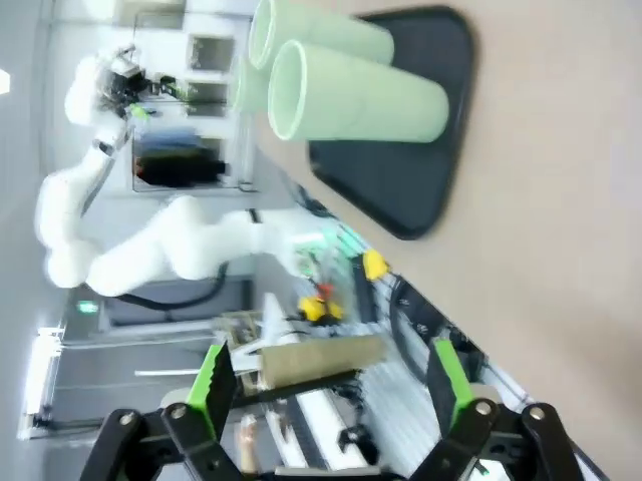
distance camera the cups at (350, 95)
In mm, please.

275 mm

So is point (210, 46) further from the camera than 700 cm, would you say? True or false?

false

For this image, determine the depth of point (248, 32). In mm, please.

3535 mm

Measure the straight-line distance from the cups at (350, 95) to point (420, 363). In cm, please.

50.4 cm

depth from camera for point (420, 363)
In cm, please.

62.5 cm

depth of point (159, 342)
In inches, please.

138.5 in

